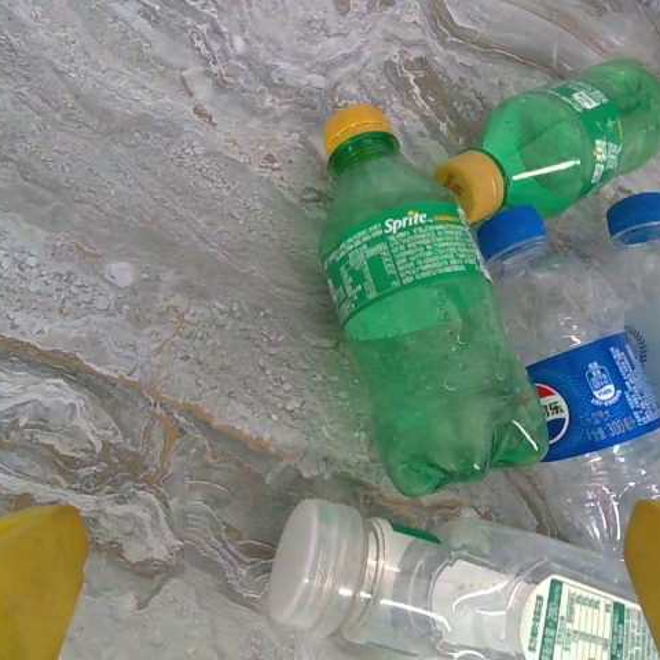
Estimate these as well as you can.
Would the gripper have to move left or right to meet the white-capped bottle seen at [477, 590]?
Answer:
Right, I think.
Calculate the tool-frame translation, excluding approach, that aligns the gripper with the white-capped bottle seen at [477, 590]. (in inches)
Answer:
Shift 1.6 in right and 3.2 in down.
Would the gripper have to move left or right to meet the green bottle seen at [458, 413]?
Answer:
Right, I think.
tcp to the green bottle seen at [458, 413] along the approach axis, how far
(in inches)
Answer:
About 3.1 in along the axis.
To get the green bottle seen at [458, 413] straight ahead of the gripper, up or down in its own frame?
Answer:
Move down.
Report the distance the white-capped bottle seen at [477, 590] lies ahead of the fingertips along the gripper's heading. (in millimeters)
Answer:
53 mm forward.
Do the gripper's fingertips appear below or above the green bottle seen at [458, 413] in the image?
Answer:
In the image, the gripper's fingertips are below the green bottle seen at [458, 413].
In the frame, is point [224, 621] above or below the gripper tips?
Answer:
In the frame, point [224, 621] is below the gripper tips.
